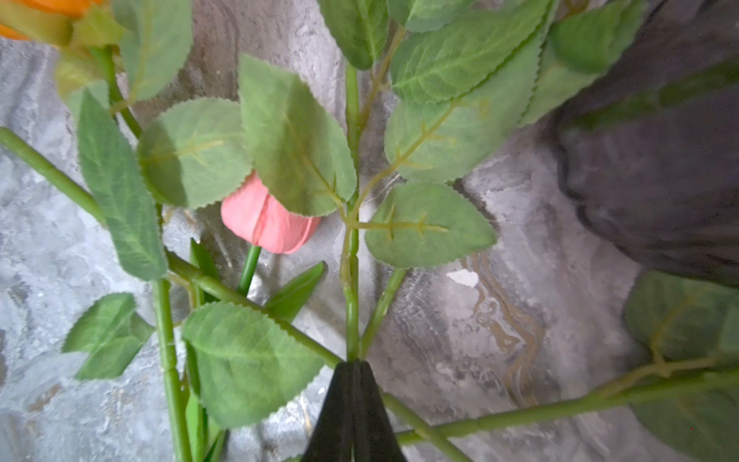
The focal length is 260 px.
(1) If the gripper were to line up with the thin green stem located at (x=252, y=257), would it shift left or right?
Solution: Left, that's it.
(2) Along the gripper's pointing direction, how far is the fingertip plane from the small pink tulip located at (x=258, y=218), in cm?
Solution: I'd say 1.7 centimetres.
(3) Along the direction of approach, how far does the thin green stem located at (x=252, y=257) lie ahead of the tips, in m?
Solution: 0.026 metres along the approach axis.
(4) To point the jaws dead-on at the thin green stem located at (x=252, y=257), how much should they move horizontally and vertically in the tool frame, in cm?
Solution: To line the gripper up with the thin green stem located at (x=252, y=257) in its own frame, it should move 4.2 centimetres to the left and 3.1 centimetres up.
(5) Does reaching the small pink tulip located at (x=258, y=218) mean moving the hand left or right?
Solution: The small pink tulip located at (x=258, y=218)? left.
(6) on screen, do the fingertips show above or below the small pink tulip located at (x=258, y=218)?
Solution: The fingertips appear below the small pink tulip located at (x=258, y=218) in the image.
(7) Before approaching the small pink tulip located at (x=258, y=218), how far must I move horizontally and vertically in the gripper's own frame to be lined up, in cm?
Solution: Move 3.4 centimetres to the left and 5.1 centimetres up.
